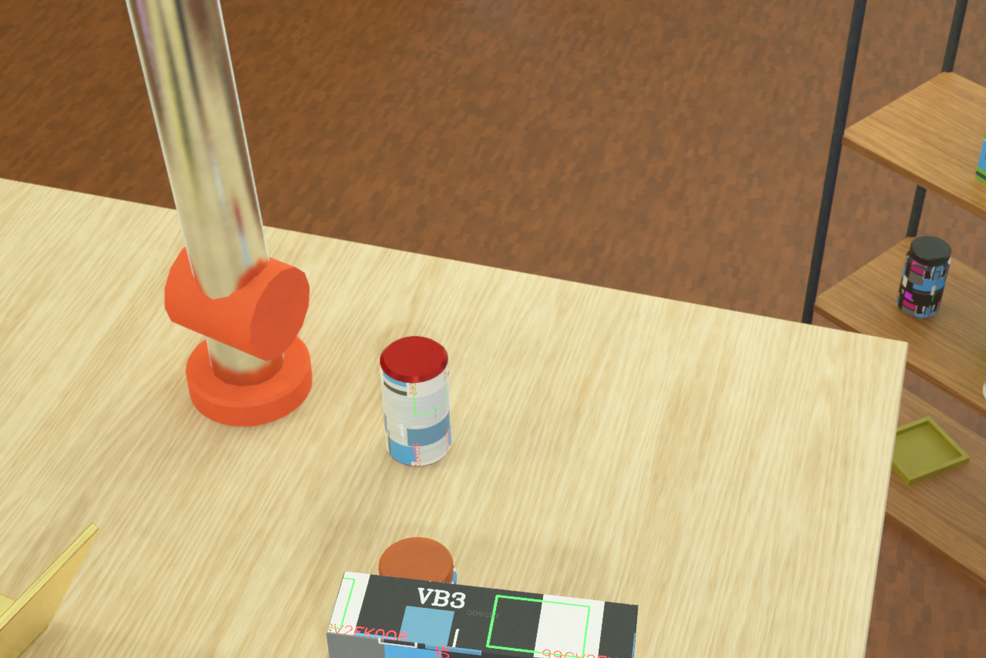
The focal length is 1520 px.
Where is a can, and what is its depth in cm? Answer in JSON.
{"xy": [416, 400], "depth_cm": 144.3}
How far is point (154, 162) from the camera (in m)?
3.103
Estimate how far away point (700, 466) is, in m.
1.505
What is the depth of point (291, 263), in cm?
175.5
